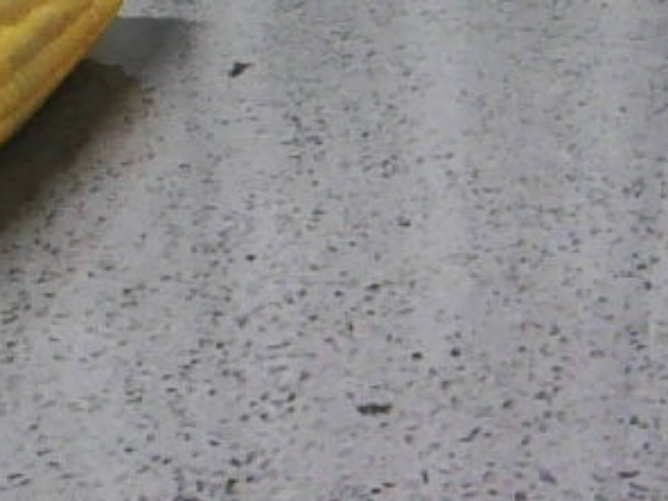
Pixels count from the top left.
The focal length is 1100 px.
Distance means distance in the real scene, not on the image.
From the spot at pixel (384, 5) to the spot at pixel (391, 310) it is 17.1 centimetres.
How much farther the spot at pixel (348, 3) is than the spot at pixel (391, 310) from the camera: 14.4 centimetres.
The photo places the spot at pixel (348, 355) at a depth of 21.7 centimetres.
